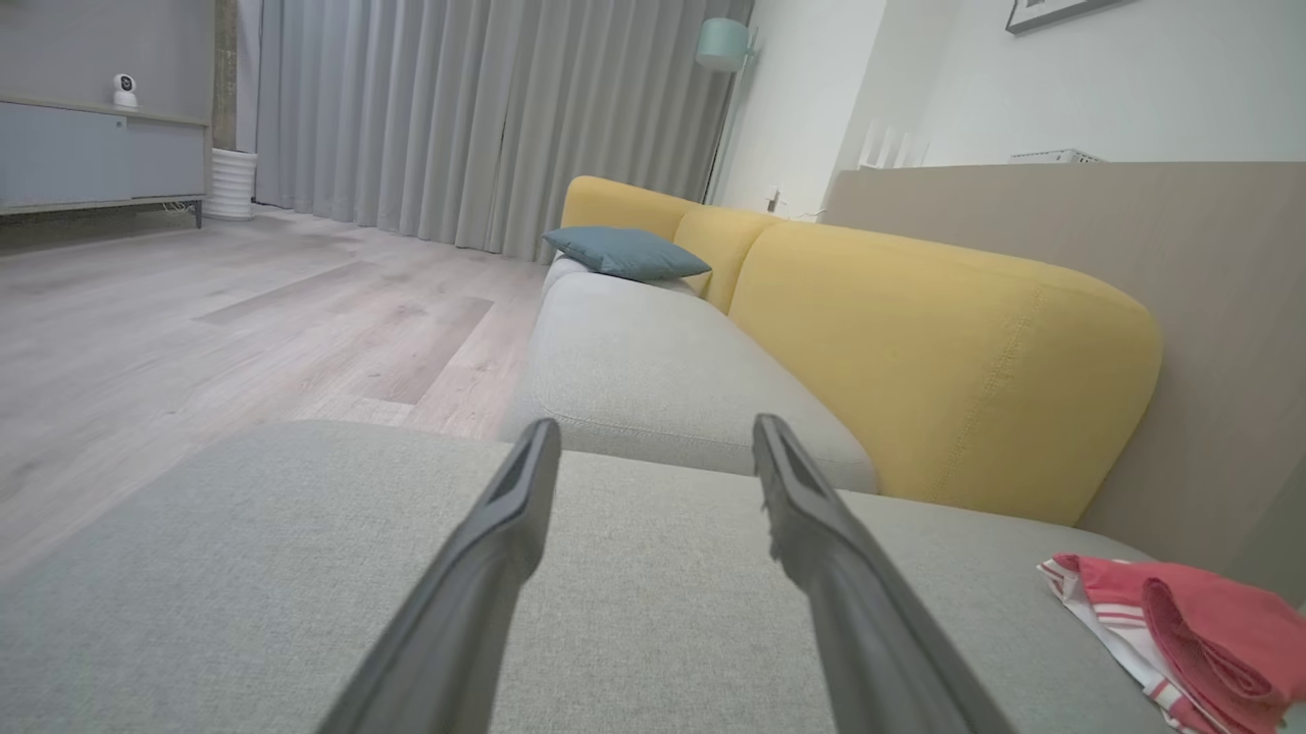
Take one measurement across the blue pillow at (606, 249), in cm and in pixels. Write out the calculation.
Real span ≈ 63.1 cm
Opposite edges: (546, 240), (710, 267)
Span in pixels = sqrt((710 - 546)^2 + (267 - 240)^2) = 166 px
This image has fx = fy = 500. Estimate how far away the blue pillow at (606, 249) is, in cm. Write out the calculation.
Distance from the camera = focal length * real span / span in pixels = 500 * 63.1 / 166 = 190.1 cm
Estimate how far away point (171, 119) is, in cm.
200.2
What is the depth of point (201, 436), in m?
0.930
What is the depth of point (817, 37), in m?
2.170
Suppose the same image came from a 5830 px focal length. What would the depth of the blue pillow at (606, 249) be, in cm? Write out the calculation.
Distance from the camera = focal length * real span / span in pixels = 5830 * 63.1 / 166 = 2216.1 cm
